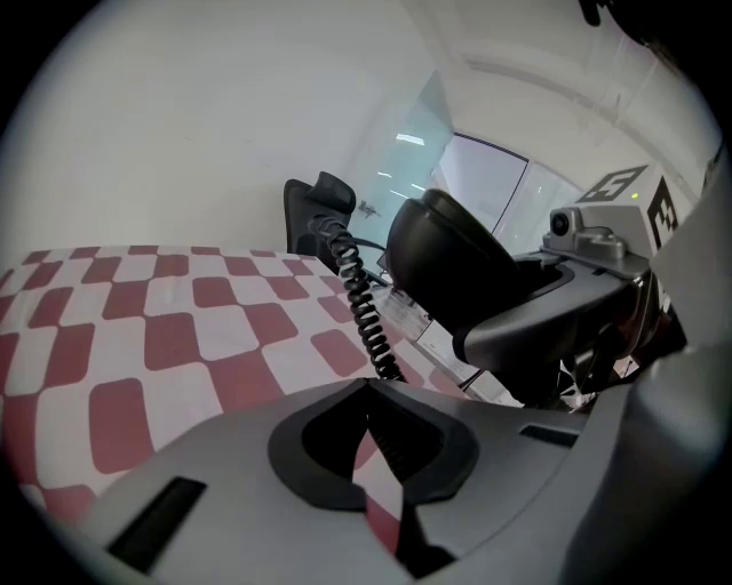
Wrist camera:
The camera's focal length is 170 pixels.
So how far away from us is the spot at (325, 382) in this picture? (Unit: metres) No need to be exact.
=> 0.20 m
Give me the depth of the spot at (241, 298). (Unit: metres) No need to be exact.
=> 0.25 m
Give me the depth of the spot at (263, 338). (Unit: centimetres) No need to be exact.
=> 21 cm
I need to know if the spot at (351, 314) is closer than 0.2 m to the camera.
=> no
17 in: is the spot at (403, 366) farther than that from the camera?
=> no
